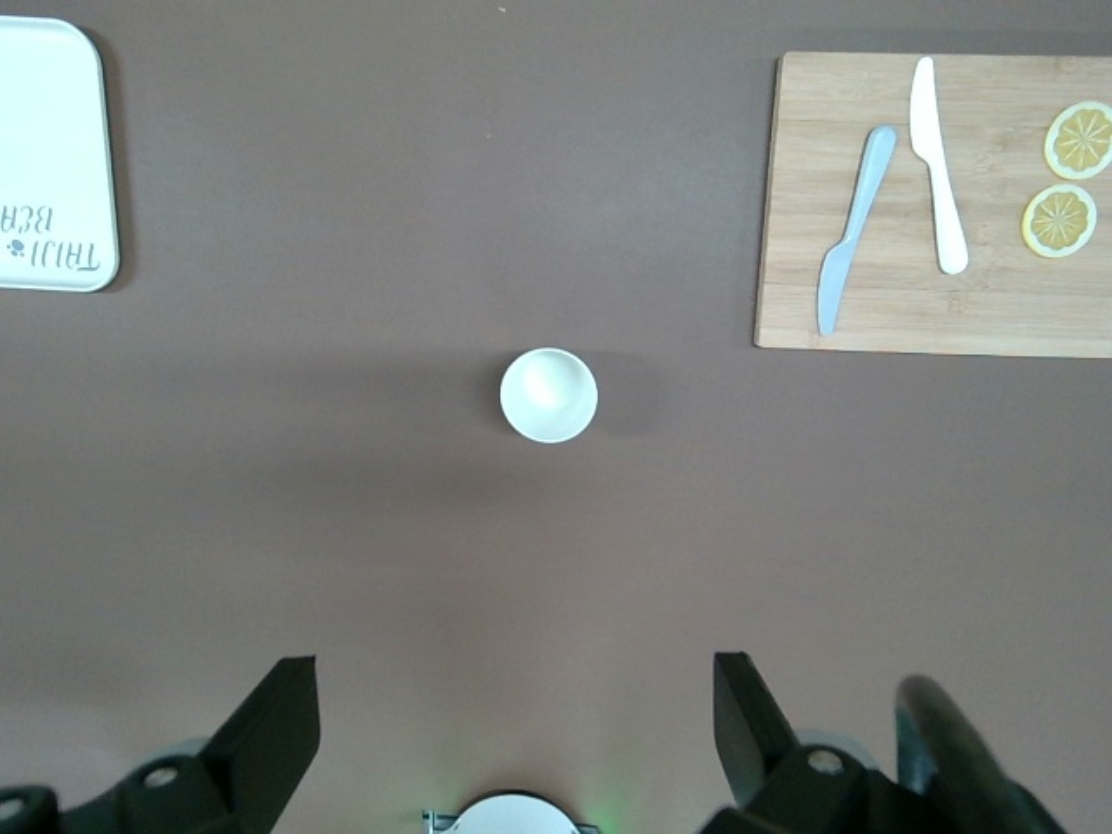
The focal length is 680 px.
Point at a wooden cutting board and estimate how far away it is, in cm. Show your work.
Position in the image: (991, 296)
Endpoints: (932, 353), (937, 56)
Apparent span = sqrt((937 - 932)**2 + (353 - 56)**2) = 297 px
True span ~ 24.1 cm
Depth = focal length * true span / apparent span = 680 * 24.1 / 297 = 55.2 cm
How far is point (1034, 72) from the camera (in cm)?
53.7
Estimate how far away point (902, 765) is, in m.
0.11
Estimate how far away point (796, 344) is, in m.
0.59
